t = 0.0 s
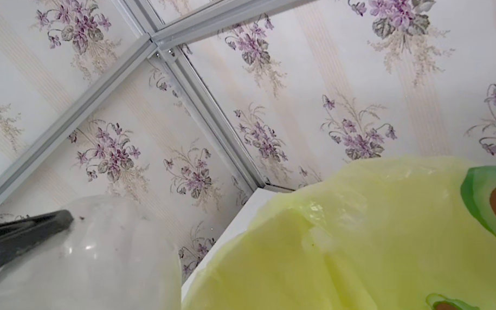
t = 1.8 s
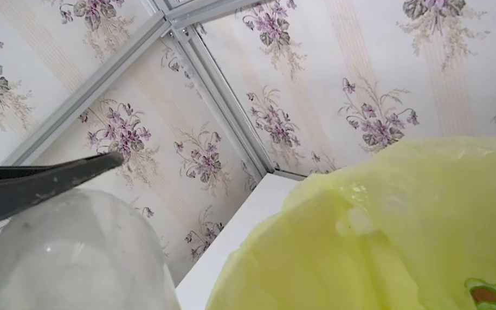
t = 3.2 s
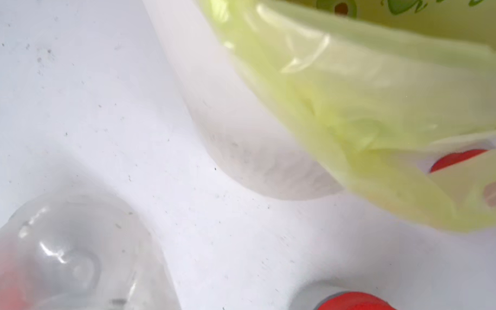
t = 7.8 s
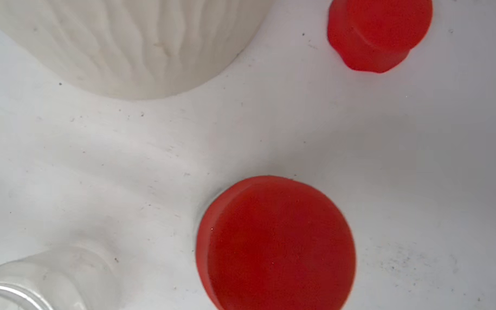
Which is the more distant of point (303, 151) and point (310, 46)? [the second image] Point (303, 151)
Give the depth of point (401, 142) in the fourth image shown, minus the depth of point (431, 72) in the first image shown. -5.6 in
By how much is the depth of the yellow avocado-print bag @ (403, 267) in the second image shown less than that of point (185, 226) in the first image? 20.4 in
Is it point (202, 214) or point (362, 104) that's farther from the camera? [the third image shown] Point (202, 214)
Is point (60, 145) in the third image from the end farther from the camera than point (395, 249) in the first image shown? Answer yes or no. Yes
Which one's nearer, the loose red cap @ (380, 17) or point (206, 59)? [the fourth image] Point (206, 59)
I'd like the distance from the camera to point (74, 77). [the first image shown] 25.0 in
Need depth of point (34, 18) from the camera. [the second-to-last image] 16.5 in
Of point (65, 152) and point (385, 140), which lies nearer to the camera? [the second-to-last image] Point (385, 140)
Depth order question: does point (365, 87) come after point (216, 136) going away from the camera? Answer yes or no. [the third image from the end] No
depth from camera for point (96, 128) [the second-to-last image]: 15.4 in
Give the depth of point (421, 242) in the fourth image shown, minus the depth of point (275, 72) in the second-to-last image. 7.9 in
